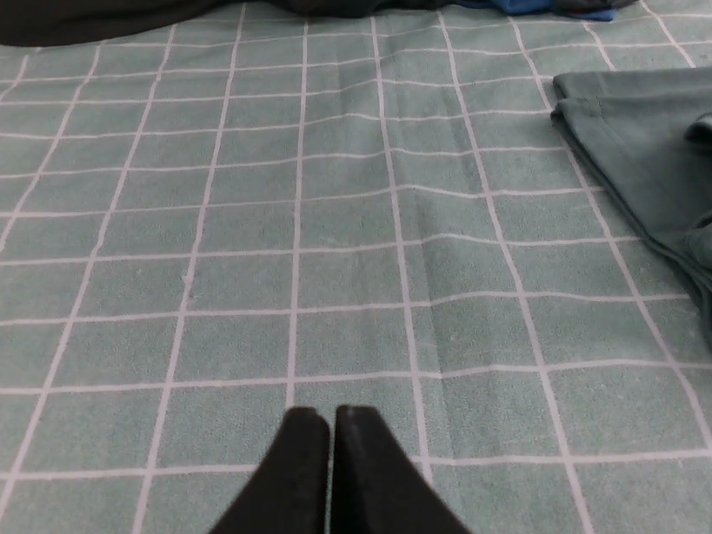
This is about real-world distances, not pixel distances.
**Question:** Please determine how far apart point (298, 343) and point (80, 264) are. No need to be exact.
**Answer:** 12 cm.

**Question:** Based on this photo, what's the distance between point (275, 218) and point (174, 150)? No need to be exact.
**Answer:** 9 cm.

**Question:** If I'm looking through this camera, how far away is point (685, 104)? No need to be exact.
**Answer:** 43 cm.

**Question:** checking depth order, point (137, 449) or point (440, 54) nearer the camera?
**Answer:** Point (137, 449).

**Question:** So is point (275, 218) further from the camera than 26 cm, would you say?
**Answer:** Yes.

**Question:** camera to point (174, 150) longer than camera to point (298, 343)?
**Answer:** Yes.

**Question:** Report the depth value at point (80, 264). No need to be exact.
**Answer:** 36 cm.

